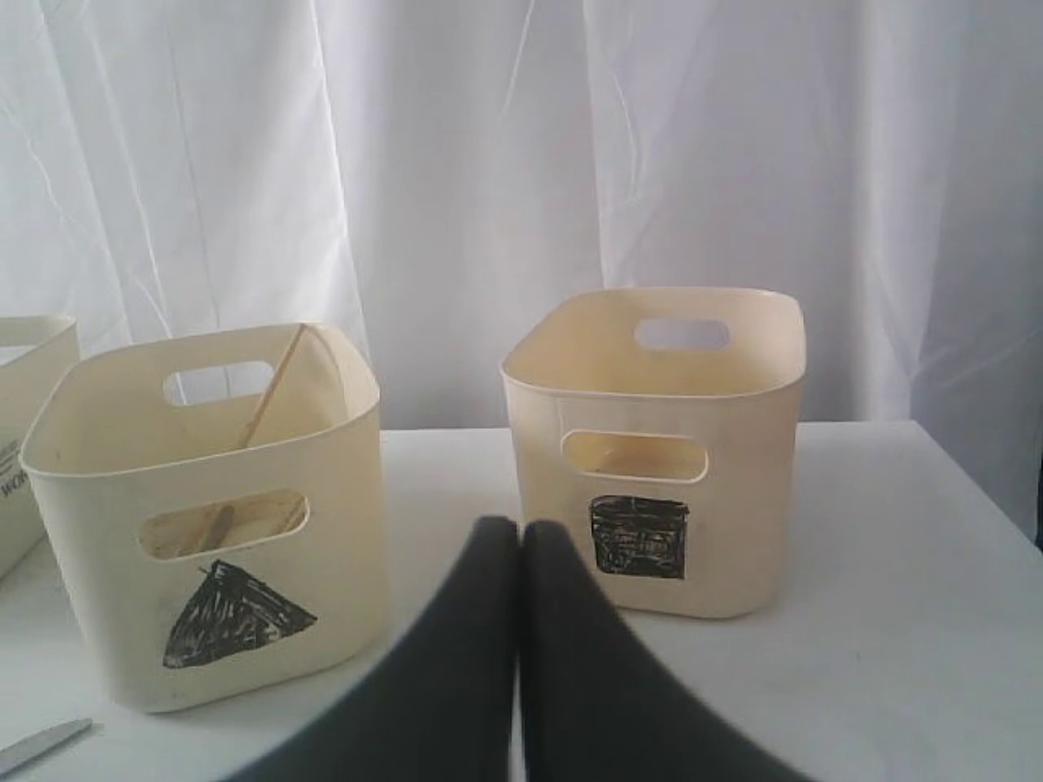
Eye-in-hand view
Operator: What is the true 3D distance from the wooden chopstick near (266,398) to the square bin near (750,473)? (in inches) Answer in JSON.
Robot: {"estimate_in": 14.5}
Operator: How wide is the square bin near (750,473) from the gripper's point of view? (in inches) Answer in JSON.
Robot: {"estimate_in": 6.2}
Operator: Estimate how far from the lens the square bin near (750,473) is. (in inches) Answer in JSON.
Robot: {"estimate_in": 17.1}
Operator: What distance is the triangle bin near (98,538) from the camera at? (in inches) Answer in JSON.
Robot: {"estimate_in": 15.3}
